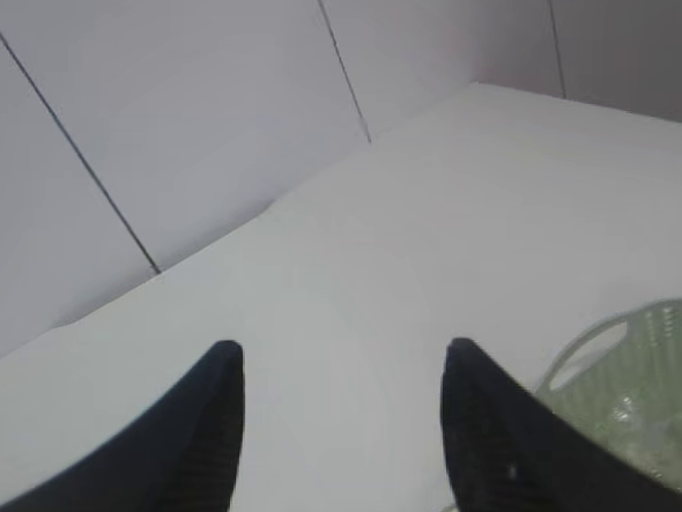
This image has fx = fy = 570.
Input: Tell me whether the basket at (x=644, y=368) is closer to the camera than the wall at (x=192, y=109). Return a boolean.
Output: True
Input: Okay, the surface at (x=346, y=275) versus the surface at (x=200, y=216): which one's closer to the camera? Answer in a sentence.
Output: The surface at (x=346, y=275) is in front.
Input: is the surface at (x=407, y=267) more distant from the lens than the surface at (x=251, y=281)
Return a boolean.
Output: False
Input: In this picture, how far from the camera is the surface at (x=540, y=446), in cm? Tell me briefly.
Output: Close to 8.0 cm.
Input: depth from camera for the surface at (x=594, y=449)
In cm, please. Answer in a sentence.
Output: The depth is 8.1 cm.
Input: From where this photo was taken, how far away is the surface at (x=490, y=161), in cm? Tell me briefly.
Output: 76.9 cm, roughly.
